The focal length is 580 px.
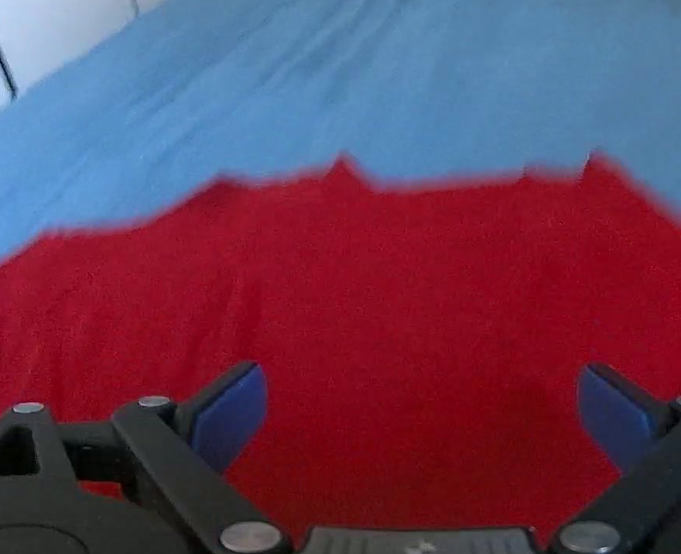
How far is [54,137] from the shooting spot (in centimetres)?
60.6

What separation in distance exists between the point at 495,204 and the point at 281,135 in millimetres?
208

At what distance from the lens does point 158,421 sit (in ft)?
0.294

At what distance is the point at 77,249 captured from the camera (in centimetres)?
35.7

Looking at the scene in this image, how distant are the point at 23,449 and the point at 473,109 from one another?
341 millimetres

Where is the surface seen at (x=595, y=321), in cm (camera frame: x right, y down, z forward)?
(9.0, 1.7, 18.9)

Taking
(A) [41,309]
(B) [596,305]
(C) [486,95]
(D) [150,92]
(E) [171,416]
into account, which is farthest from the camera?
(D) [150,92]

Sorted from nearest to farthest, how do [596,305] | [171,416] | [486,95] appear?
[171,416]
[596,305]
[486,95]

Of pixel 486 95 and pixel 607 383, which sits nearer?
pixel 607 383

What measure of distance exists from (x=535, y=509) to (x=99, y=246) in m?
0.302

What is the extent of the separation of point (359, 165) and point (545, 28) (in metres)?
0.260

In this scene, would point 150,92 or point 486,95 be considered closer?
point 486,95

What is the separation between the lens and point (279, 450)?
192 mm

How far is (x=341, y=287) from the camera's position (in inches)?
9.57

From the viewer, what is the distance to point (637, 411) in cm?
9.3

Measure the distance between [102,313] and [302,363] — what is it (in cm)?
12.8

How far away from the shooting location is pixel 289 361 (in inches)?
8.61

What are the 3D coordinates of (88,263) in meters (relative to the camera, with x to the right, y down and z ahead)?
(-0.157, -0.006, 0.333)

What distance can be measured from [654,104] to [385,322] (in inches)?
8.85

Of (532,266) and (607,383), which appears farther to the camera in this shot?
(532,266)

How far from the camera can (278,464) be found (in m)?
0.188

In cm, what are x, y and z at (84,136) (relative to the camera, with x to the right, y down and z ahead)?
(-28.4, -14.7, 57.3)

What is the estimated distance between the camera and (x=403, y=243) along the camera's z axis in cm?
25.4
